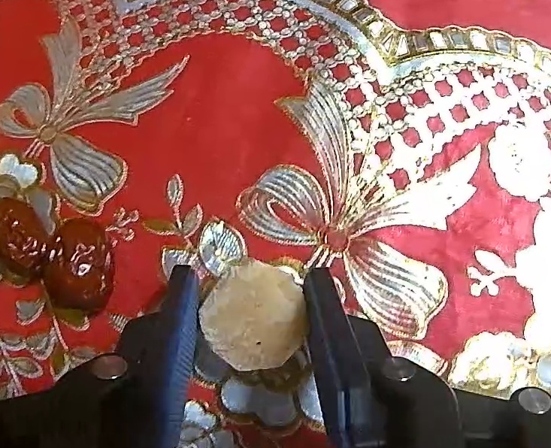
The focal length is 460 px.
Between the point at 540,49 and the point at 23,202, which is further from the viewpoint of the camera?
the point at 540,49

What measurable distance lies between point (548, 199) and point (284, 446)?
113 mm

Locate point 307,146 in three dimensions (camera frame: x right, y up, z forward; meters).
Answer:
(0.010, 0.025, 0.145)

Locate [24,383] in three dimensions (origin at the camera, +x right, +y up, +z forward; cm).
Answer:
(-7.9, -5.4, 12.7)

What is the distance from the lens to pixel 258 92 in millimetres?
151

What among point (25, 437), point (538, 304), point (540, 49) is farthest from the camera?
point (540, 49)

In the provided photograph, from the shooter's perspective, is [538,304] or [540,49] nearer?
[538,304]

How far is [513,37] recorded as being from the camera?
0.505 ft

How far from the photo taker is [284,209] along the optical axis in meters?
0.140

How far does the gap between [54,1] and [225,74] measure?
9.3 centimetres

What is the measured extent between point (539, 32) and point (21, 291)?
0.217 metres

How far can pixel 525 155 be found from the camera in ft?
0.460

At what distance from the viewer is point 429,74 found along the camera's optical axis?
0.150 m

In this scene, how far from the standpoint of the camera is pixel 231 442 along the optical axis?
0.399 ft

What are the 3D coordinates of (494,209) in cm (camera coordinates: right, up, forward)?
(7.0, 0.3, 13.6)

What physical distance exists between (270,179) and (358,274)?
40 mm

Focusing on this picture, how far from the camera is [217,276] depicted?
135 mm

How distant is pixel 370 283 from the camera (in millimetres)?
132

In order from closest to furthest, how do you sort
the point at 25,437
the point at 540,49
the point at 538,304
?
1. the point at 25,437
2. the point at 538,304
3. the point at 540,49

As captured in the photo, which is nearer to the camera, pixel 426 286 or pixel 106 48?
pixel 426 286

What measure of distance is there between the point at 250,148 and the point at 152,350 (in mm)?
78

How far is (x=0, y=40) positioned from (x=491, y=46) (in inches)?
8.11

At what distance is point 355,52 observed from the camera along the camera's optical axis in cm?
15.3
